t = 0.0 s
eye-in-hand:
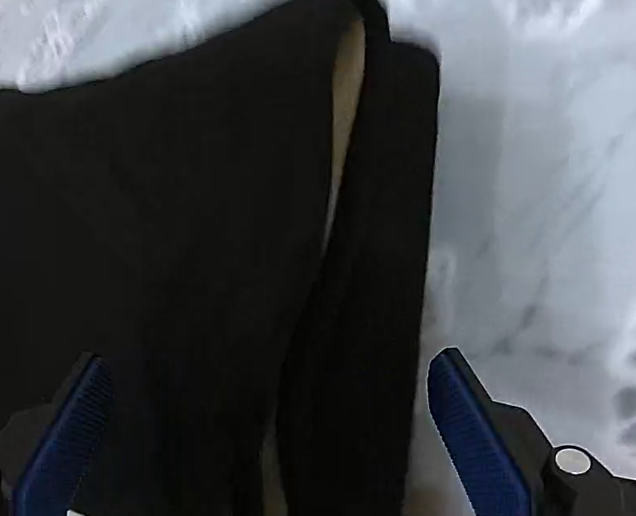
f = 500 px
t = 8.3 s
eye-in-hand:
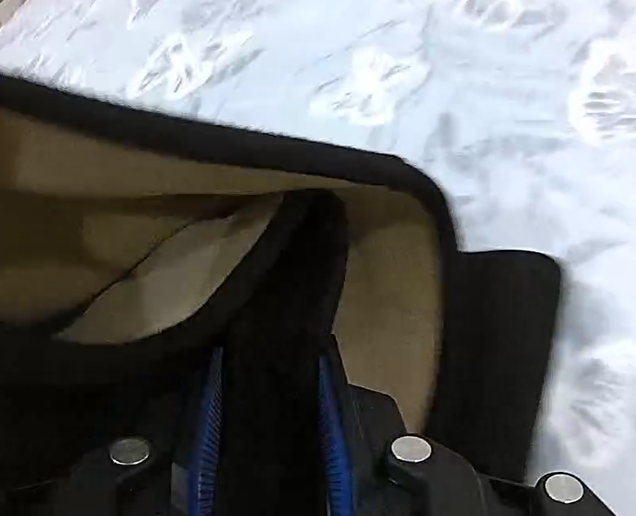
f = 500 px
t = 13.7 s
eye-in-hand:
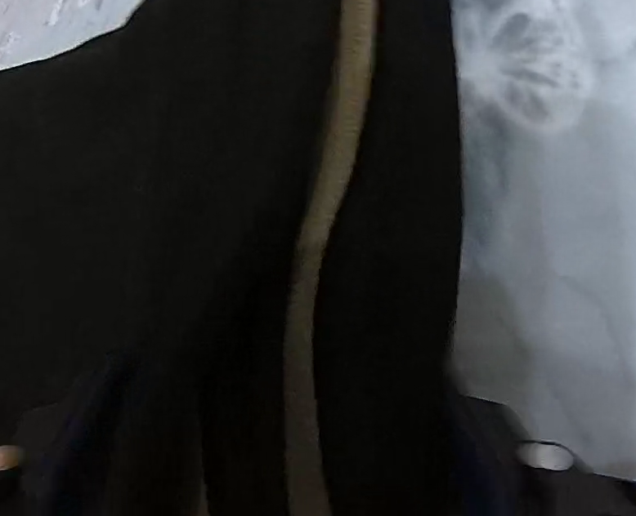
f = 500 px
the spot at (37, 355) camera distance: 172 mm
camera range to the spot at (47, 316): 174 mm
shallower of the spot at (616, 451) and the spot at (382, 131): the spot at (616, 451)
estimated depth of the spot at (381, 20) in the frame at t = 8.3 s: 338 mm
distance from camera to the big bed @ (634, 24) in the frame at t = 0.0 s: 141 mm
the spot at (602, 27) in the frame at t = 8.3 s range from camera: 263 mm
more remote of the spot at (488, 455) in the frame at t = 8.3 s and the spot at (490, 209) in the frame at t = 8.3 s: the spot at (490, 209) in the frame at t = 8.3 s
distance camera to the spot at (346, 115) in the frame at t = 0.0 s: 147 mm
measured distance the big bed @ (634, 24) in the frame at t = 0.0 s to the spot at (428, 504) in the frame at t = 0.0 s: 173 mm
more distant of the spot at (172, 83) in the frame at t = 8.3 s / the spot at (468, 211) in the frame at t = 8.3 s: the spot at (172, 83) in the frame at t = 8.3 s
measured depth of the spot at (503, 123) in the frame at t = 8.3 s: 249 mm
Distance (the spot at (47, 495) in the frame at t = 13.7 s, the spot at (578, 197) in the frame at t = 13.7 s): 124 mm
